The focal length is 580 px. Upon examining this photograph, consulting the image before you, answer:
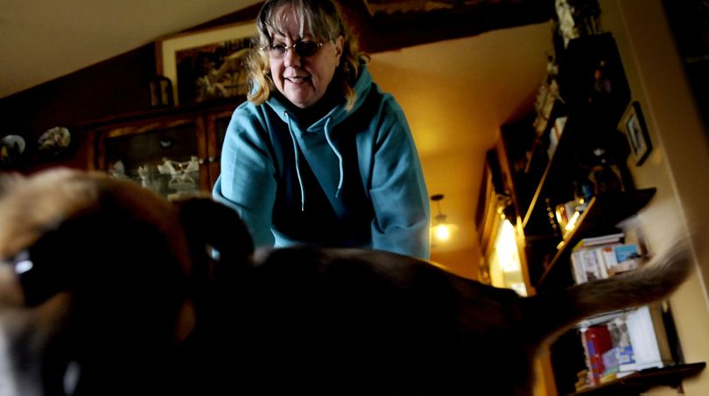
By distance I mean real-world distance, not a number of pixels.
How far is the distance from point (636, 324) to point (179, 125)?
2312mm

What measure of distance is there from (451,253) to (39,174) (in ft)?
22.8

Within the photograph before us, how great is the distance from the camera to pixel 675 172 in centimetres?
198

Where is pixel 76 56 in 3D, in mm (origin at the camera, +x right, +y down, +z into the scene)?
(-1616, -825, 3385)

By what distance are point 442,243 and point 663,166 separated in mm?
4661

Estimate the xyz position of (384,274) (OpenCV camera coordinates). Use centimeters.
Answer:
(3, 8, 59)

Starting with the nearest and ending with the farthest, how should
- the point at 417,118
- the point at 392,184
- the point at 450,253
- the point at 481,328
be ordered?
1. the point at 481,328
2. the point at 392,184
3. the point at 417,118
4. the point at 450,253

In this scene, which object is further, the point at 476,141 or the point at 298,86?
the point at 476,141

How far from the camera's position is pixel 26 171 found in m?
3.33

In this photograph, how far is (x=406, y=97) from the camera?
367 cm

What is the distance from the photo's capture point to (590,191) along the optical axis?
2.65 metres

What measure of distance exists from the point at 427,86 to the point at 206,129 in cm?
138

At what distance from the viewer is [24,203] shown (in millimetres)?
477

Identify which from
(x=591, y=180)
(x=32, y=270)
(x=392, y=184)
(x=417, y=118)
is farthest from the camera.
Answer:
(x=417, y=118)

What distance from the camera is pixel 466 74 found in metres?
3.44

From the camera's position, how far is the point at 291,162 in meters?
1.11

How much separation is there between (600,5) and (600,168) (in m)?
0.69

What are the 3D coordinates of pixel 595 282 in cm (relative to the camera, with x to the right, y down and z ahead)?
(32, 11, 78)

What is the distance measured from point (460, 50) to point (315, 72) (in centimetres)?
227

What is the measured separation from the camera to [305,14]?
3.57ft

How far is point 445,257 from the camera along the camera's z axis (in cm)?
732

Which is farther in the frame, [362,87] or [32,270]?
[362,87]

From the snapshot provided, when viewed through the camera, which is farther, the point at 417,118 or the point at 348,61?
the point at 417,118
